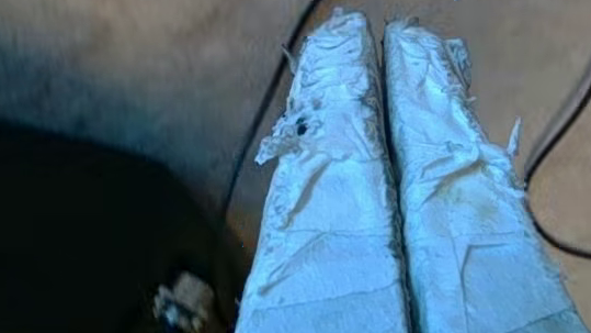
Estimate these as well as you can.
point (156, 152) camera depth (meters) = 0.545
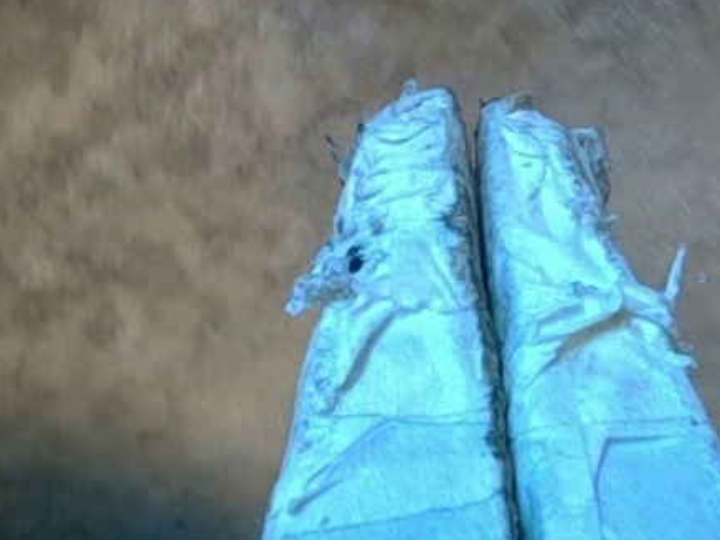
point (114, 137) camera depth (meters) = 0.430
